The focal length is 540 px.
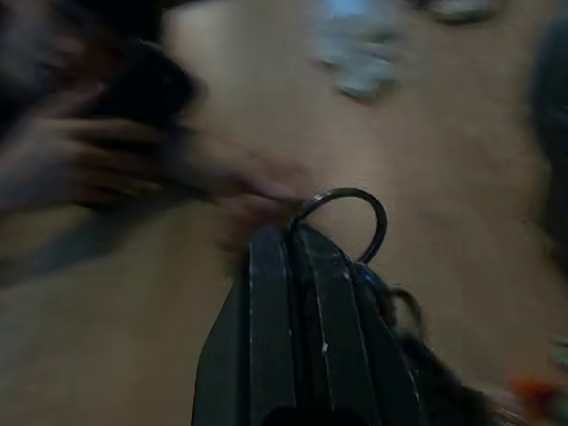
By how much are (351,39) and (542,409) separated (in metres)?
0.445

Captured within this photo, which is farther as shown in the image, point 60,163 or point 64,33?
point 64,33

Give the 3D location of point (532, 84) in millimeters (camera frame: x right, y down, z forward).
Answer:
(127, -66, 278)

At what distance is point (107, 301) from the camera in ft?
1.270

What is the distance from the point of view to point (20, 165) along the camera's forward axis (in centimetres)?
40.7

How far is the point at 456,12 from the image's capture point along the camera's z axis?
0.574 meters

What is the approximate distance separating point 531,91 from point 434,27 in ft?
1.092

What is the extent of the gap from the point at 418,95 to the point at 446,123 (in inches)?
2.23

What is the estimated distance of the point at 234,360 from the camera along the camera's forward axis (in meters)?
0.072

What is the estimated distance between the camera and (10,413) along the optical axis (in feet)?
1.087

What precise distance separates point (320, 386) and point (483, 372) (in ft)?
0.733

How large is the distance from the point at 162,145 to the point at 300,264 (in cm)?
36.3

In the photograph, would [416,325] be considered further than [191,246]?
No

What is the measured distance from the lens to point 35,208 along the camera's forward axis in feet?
1.386

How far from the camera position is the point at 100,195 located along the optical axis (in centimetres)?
43.0

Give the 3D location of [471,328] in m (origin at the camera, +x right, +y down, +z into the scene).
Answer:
(0.096, 0.059, 0.288)

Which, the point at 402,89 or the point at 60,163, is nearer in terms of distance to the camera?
the point at 60,163

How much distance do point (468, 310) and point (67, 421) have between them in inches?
9.35

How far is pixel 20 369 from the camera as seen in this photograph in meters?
0.359

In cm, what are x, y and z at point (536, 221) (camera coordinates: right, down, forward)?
(14.9, 0.5, 32.7)

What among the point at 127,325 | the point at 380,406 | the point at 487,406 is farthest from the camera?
the point at 127,325

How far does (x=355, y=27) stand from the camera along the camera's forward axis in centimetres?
61.3

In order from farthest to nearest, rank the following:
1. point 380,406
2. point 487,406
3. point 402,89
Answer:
point 402,89
point 487,406
point 380,406
